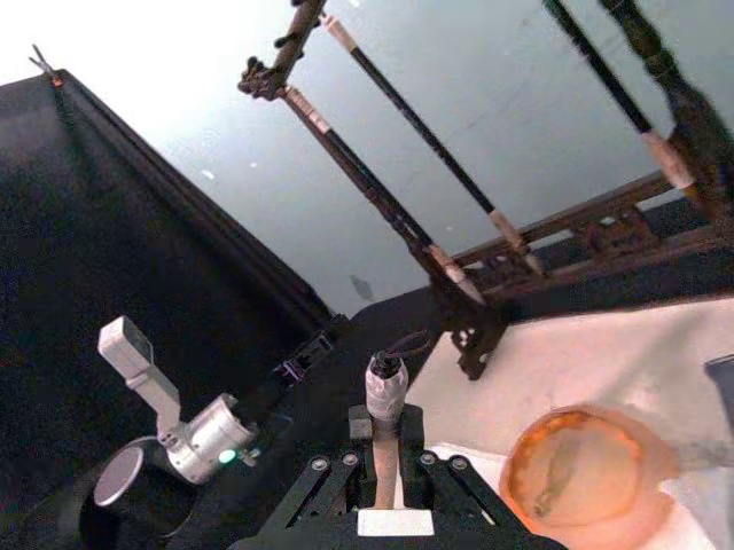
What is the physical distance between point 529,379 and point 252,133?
2.030ft

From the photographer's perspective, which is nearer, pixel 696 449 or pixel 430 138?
pixel 696 449

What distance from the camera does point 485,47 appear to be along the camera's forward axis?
0.44m

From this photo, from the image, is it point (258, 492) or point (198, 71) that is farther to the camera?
point (198, 71)

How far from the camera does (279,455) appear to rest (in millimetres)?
692

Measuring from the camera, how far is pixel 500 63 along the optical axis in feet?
1.45

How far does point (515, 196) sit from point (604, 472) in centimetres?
36.4

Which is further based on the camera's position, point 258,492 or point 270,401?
point 258,492

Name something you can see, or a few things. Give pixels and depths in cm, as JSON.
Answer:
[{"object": "inkstone", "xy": [579, 470], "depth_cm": 26.5}]

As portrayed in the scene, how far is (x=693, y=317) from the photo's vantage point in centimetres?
30.4

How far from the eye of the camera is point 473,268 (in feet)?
1.40

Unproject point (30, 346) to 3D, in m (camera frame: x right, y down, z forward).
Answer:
(-0.631, 0.135, 0.845)

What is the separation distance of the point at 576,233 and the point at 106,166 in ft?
3.38

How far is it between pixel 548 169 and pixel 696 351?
0.877 feet

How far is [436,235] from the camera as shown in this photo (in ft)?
2.24

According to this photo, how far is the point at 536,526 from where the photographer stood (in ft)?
0.83

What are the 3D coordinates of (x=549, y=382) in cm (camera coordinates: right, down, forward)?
(15.1, 8.7, 36.5)

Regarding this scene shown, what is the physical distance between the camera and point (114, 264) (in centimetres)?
95.8
